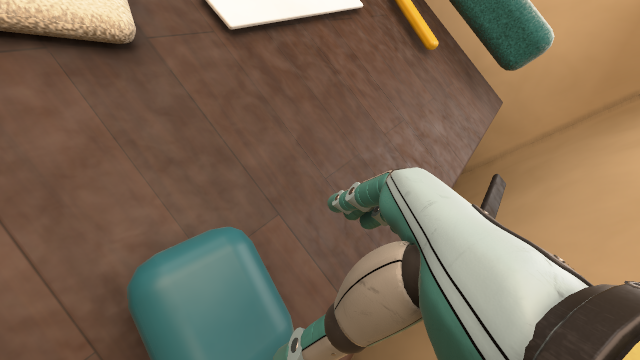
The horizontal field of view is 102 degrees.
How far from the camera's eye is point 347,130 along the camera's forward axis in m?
0.613

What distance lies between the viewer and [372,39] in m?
0.875

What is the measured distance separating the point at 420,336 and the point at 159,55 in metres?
1.151

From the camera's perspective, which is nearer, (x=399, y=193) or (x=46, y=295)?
(x=399, y=193)

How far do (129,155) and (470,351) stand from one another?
0.419 m

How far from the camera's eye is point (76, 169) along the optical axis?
12.45 inches

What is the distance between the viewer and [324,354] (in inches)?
4.69

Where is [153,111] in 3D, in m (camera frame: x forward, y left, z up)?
(0.393, 0.251, 0.103)

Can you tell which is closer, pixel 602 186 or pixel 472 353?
pixel 472 353

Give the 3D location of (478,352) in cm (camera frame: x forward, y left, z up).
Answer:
(6.1, -3.7, -4.0)

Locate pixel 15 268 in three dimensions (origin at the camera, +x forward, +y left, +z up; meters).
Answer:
(0.259, 0.302, -0.088)

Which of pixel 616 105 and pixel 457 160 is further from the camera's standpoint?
pixel 616 105

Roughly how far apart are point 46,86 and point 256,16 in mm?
397

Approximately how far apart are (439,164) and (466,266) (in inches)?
30.24

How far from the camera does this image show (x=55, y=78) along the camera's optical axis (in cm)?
34.4

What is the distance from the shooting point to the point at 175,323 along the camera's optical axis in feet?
0.804

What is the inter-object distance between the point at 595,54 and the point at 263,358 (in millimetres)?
2229

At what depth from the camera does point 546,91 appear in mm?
1689

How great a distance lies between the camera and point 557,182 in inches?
48.97

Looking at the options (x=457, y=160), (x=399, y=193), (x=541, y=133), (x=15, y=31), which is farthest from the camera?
(x=541, y=133)

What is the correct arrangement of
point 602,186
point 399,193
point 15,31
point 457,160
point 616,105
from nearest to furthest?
point 399,193 → point 15,31 → point 457,160 → point 602,186 → point 616,105

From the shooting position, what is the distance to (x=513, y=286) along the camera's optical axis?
0.207ft

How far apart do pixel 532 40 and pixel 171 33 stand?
129.0 cm
